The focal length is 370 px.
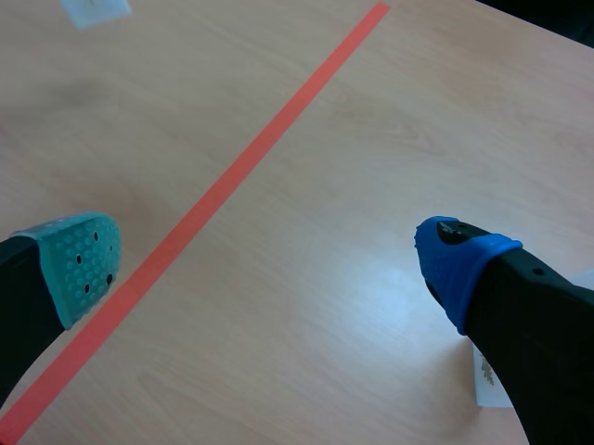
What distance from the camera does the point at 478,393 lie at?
0.286 meters

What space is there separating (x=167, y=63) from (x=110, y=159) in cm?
13.9

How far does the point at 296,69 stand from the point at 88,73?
0.229m

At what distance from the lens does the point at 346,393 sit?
277 millimetres

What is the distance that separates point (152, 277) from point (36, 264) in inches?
8.78

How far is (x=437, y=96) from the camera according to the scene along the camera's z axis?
16.77 inches

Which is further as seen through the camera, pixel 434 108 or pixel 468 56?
pixel 468 56

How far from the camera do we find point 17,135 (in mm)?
349

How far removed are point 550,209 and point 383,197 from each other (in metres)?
0.179

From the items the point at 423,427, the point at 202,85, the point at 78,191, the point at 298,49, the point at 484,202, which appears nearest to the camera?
the point at 423,427

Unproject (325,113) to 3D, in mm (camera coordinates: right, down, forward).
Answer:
(24, -117, 396)

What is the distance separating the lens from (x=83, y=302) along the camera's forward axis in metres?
0.102

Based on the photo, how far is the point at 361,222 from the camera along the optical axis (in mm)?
343

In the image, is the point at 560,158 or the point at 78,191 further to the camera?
the point at 560,158

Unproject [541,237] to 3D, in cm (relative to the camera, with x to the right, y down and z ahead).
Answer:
(23.7, 1.7, 35.6)

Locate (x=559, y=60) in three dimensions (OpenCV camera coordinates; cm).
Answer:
(34.3, -21.5, 48.0)

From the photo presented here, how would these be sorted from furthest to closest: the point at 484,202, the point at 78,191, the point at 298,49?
the point at 298,49 → the point at 484,202 → the point at 78,191

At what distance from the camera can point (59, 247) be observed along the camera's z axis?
0.092 metres

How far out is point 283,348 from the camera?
0.286 m

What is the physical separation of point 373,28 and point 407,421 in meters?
0.450

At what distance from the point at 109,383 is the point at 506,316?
278mm

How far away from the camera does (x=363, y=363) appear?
28.8 centimetres

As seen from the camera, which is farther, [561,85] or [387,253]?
[561,85]
